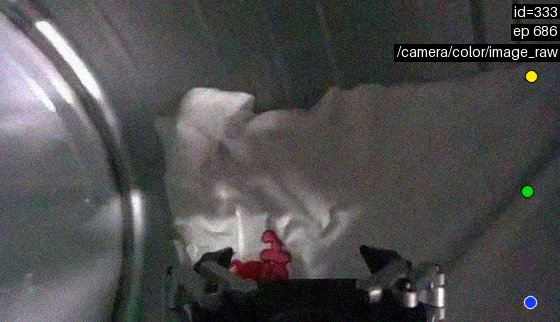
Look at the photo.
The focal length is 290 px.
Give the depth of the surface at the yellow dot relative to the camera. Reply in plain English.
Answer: The camera is 0.229 m from the surface at the yellow dot.
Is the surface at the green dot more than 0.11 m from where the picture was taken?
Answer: yes
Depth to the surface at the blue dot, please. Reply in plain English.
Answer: Approximately 0.230 m.
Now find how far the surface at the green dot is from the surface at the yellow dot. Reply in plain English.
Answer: Best guess: 0.092 m.
